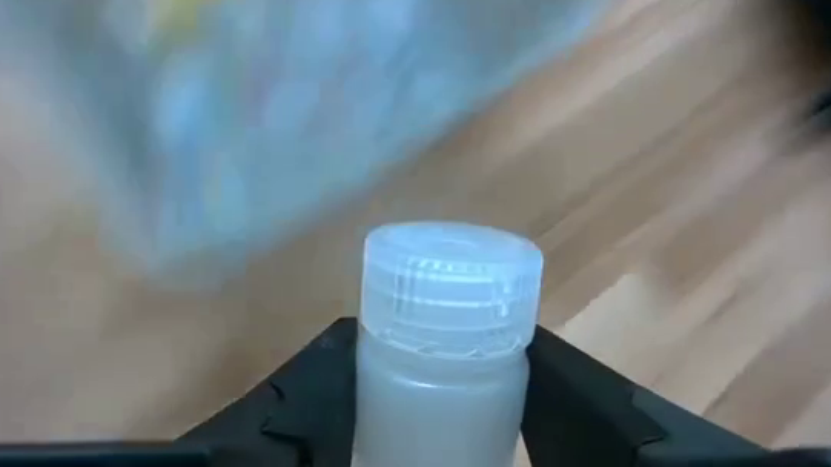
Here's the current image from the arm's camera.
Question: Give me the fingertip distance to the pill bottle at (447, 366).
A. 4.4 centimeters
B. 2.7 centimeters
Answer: B

